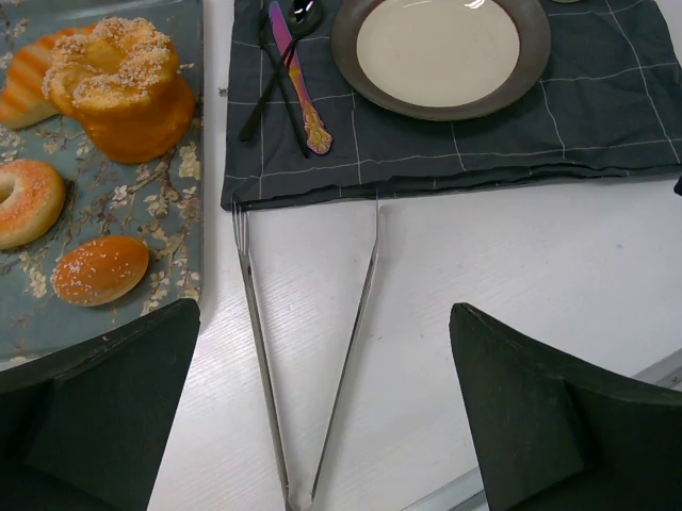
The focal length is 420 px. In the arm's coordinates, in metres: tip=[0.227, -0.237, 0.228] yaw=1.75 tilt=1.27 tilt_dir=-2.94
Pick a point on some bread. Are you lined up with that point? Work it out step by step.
Bread: at (96, 274)
Going straight down, the gripper lands at: (344, 378)
Error right in the image ≈ -0.205 m
Error up in the image ≈ 0.078 m
Image right, in the arm's axes = (cos(yaw), sin(yaw)) = (cos(1.75), sin(1.75)) = (-0.178, 0.984)
Image up, in the arm's axes = (-sin(yaw), cos(yaw)) = (-0.984, -0.178)
Move = error right × image right + error up × image up = -0.205 × (-0.178, 0.984) + 0.078 × (-0.984, -0.178) = (-0.040, -0.216) m
Target = tip + move = (0.227, -0.237) + (-0.040, -0.216) = (0.187, -0.453) m
Length of the move = √((-0.040)² + (-0.216)²) = 0.220 m
Lined up (within 0.02 m)? 0.220 ≥ 0.02, so no
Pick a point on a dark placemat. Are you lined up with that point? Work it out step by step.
Dark placemat: at (600, 117)
Going straight down, the gripper lands at: (344, 378)
Error right in the image ≈ 0.247 m
Error up in the image ≈ 0.241 m
Image right, in the arm's axes = (cos(yaw), sin(yaw)) = (cos(1.75), sin(1.75)) = (-0.178, 0.984)
Image up, in the arm's axes = (-sin(yaw), cos(yaw)) = (-0.984, -0.178)
Move = error right × image right + error up × image up = 0.247 × (-0.178, 0.984) + 0.241 × (-0.984, -0.178) = (-0.281, 0.200) m
Target = tip + move = (0.227, -0.237) + (-0.281, 0.200) = (-0.054, -0.037) m
Length of the move = √((-0.281)² + 0.200²) = 0.345 m
Lined up (within 0.02 m)? 0.345 ≥ 0.02, so no
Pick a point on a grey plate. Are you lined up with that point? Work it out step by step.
Grey plate: at (356, 16)
Going straight down, the gripper lands at: (344, 378)
Error right in the image ≈ 0.013 m
Error up in the image ≈ 0.377 m
Image right, in the arm's axes = (cos(yaw), sin(yaw)) = (cos(1.75), sin(1.75)) = (-0.178, 0.984)
Image up, in the arm's axes = (-sin(yaw), cos(yaw)) = (-0.984, -0.178)
Move = error right × image right + error up × image up = 0.013 × (-0.178, 0.984) + 0.377 × (-0.984, -0.178) = (-0.373, -0.054) m
Target = tip + move = (0.227, -0.237) + (-0.373, -0.054) = (-0.146, -0.291) m
Length of the move = √((-0.373)² + (-0.054)²) = 0.377 m
Lined up (within 0.02 m)? 0.377 ≥ 0.02, so no
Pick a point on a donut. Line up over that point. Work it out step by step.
Donut: at (32, 186)
Going straight down, the gripper lands at: (344, 378)
Error right in the image ≈ -0.294 m
Error up in the image ≈ 0.169 m
Image right, in the arm's axes = (cos(yaw), sin(yaw)) = (cos(1.75), sin(1.75)) = (-0.178, 0.984)
Image up, in the arm's axes = (-sin(yaw), cos(yaw)) = (-0.984, -0.178)
Move = error right × image right + error up × image up = -0.294 × (-0.178, 0.984) + 0.169 × (-0.984, -0.178) = (-0.114, -0.319) m
Target = tip + move = (0.227, -0.237) + (-0.114, -0.319) = (0.113, -0.556) m
Length of the move = √((-0.114)² + (-0.319)²) = 0.339 m
Lined up already (within 0.02 m)? 0.339 ≥ 0.02, so no
